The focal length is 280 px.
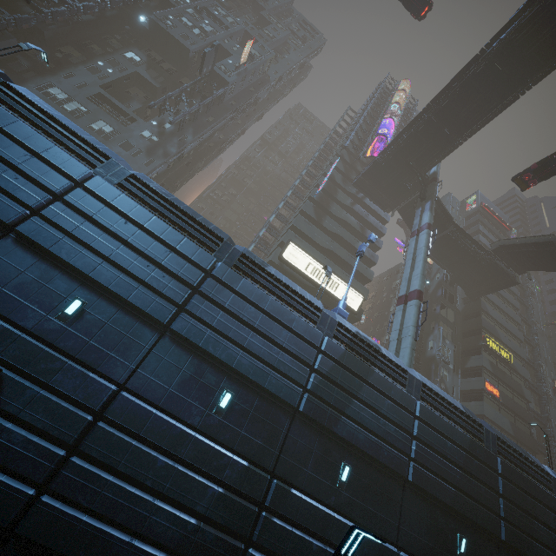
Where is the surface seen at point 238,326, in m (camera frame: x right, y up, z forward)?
(-1.61, -1.96, 11.31)

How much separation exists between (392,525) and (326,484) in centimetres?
341

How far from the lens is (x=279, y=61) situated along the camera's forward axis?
1997 inches

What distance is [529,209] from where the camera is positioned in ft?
260

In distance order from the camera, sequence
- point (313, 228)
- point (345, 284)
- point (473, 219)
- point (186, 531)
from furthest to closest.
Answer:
point (473, 219)
point (313, 228)
point (345, 284)
point (186, 531)

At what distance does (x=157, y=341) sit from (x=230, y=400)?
3.41m

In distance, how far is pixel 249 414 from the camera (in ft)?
33.9

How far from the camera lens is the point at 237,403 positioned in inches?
406

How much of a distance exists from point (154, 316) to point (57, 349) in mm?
2908

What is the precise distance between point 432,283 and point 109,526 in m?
43.8

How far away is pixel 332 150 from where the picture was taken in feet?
162

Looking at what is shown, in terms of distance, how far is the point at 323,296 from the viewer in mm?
29953

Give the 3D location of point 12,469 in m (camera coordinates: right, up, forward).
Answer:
(-6.73, -4.86, 7.05)

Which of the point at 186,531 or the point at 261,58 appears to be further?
the point at 261,58

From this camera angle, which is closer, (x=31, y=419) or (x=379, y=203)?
(x=31, y=419)

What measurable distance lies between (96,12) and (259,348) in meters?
45.5

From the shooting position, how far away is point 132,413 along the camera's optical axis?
8602mm

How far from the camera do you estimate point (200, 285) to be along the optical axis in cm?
1173

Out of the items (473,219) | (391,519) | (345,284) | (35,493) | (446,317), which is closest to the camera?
(35,493)

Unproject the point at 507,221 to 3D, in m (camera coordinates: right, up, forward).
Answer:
(47.14, 11.67, 57.03)

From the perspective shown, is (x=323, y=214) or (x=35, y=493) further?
(x=323, y=214)

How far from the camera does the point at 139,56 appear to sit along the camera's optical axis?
116 feet

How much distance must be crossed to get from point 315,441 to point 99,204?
12.6m
